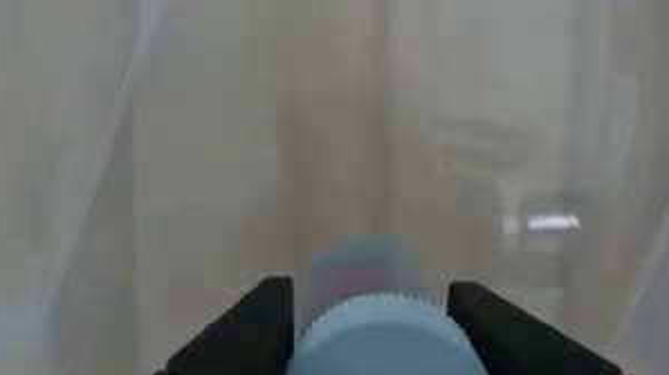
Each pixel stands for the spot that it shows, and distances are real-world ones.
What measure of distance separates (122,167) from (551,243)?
0.091 m

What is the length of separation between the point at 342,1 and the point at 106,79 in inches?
2.05

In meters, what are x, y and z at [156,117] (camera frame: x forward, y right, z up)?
(0.152, -0.038, 0.015)

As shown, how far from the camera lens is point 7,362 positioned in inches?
6.14

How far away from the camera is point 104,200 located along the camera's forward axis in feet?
0.503

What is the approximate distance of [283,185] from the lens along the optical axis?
151 mm

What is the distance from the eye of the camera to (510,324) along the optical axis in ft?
0.293

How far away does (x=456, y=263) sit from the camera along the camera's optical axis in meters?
0.151

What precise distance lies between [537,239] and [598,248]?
13 millimetres

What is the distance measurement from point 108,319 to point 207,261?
0.083 feet

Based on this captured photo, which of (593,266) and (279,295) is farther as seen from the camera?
(593,266)

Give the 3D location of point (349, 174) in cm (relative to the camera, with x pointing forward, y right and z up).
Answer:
(15.1, 0.3, 0.3)

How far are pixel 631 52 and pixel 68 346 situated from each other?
13.3cm

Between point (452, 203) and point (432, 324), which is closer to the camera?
point (432, 324)

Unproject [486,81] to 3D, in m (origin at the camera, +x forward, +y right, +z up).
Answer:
(0.149, 0.031, 0.021)

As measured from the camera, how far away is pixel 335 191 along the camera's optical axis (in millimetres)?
151

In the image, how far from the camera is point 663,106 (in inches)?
5.83

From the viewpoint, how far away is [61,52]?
0.152 metres

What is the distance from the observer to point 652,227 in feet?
0.490
